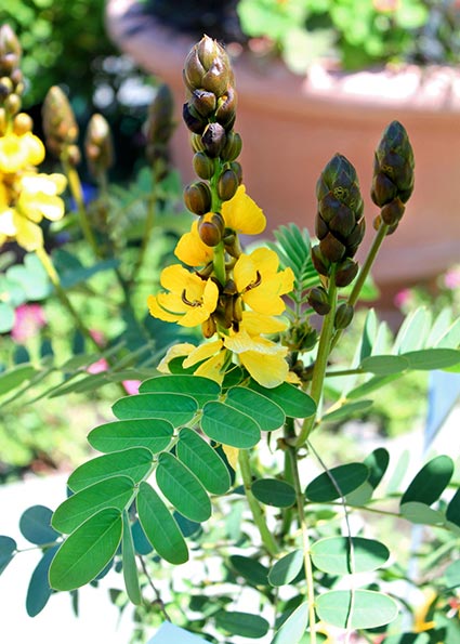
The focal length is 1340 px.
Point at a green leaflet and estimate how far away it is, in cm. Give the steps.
Location: (130, 563)
Opposite edges: (123, 512), (134, 604)
Size in pixels = sqrt((134 - 123)^2 + (604 - 512)^2) = 93 px
Real size ≈ 3.8 cm
Depth = focal length * real size / size in pixels = 1340 * 3.8 / 93 = 54.8 cm
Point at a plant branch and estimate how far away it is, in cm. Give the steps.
Location: (255, 504)
Opposite edges: (239, 450), (272, 555)
Size in pixels = sqrt((272 - 239)^2 + (555 - 450)^2) = 110 px
Real size ≈ 5.3 cm
Depth = focal length * real size / size in pixels = 1340 * 5.3 / 110 = 64.6 cm
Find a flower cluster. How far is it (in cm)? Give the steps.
Location: (217, 245)
Opposite edges: (204, 40), (223, 375)
Size in pixels = sqrt((223 - 204)^2 + (375 - 40)^2) = 336 px
Real size ≈ 14.2 cm
Depth = focal length * real size / size in pixels = 1340 * 14.2 / 336 = 56.6 cm
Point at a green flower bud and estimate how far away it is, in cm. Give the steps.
Location: (58, 122)
Opposite edges: (54, 86), (62, 155)
Size in pixels = sqrt((62 - 54)^2 + (155 - 86)^2) = 69 px
Real size ≈ 4.7 cm
Depth = focal length * real size / size in pixels = 1340 * 4.7 / 69 = 91.3 cm
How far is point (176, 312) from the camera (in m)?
0.587
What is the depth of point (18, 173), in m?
0.787
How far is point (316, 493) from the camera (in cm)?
66.1
